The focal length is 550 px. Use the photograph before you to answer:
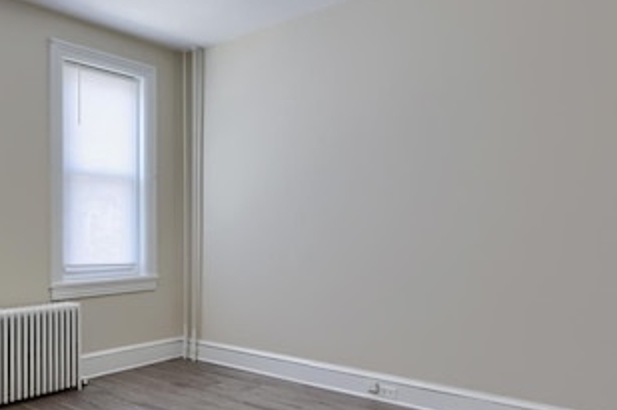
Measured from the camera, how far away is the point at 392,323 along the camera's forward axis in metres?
4.03

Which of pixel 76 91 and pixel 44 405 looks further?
pixel 76 91

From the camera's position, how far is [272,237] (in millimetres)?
4680

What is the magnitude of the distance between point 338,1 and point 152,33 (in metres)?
1.63

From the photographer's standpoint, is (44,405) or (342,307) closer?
(44,405)

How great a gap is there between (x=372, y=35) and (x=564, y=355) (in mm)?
2457

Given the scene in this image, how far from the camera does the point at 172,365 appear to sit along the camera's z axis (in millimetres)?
4827

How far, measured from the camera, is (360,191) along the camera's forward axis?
4217mm

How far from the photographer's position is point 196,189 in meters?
5.16

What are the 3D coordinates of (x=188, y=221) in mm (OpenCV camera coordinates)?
(-1191, 158, 5206)

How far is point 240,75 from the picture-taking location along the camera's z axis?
492 cm

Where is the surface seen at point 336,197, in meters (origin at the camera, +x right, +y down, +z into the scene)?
(0.18, -0.06, 4.33)

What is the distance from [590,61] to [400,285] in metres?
1.76

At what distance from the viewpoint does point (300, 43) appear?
457cm

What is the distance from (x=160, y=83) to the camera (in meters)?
5.06

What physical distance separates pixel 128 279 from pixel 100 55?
6.37ft

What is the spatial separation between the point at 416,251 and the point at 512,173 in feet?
2.57

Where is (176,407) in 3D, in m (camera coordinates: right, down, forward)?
(-0.93, 1.40, 3.66)

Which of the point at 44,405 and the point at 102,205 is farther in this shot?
the point at 102,205

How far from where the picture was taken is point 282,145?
4645mm

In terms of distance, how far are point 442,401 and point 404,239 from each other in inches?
43.4
